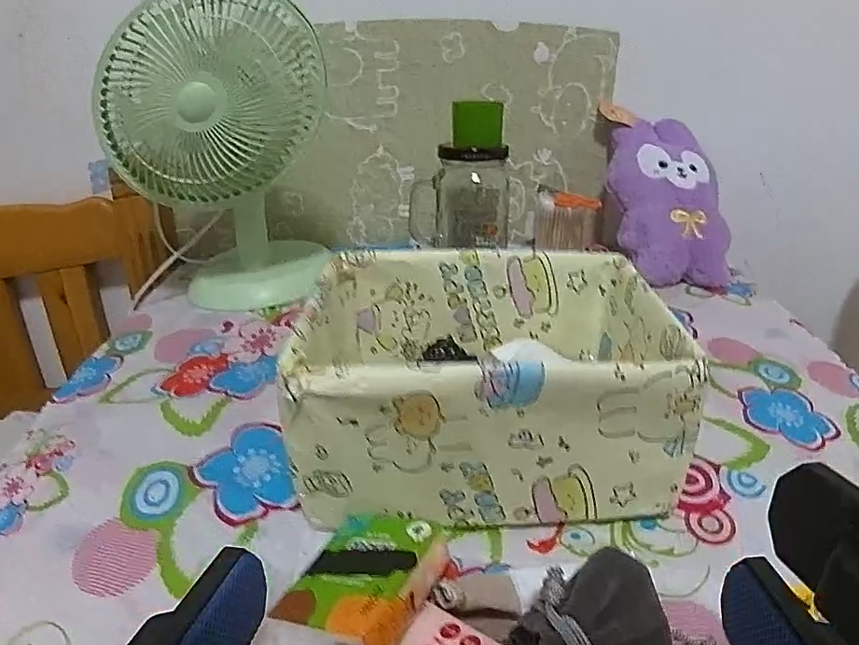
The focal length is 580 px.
Query: Which direction, right or left, should a viewer glance to move from the green fan over to the dark grey drawstring pouch in this picture?
Result: right
Query: One person says the dark grey drawstring pouch is left of the green fan in the camera view; another says right. Which word did the correct person use: left or right?
Result: right
Query: Starting a slow downward pan at the top of the picture, which would a viewer see before the other: the dark grey drawstring pouch or the green fan?
Result: the green fan
Query: If you wanted to hide one of these under the other, which would go on top, the dark grey drawstring pouch or the pale yellow fabric storage box at [486, 441]?
Result: the pale yellow fabric storage box
Query: Which one would leave more free room on a small plate if set down on it, the dark grey drawstring pouch or the pale yellow fabric storage box at [486, 441]?
Result: the dark grey drawstring pouch
Query: A helper must lay a rope straight from the camera to one object. Which requires the shortest rope, the green fan or the dark grey drawstring pouch?
Result: the dark grey drawstring pouch
